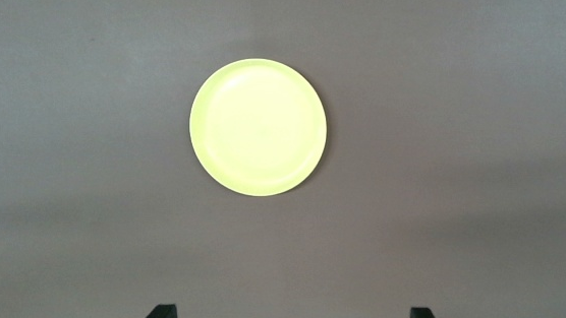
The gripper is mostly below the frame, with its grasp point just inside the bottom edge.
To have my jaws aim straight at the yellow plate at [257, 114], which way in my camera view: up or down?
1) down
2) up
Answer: 2
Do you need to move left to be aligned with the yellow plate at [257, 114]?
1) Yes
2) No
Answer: 1
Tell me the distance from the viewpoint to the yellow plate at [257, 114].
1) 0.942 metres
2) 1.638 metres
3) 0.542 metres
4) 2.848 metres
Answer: 3
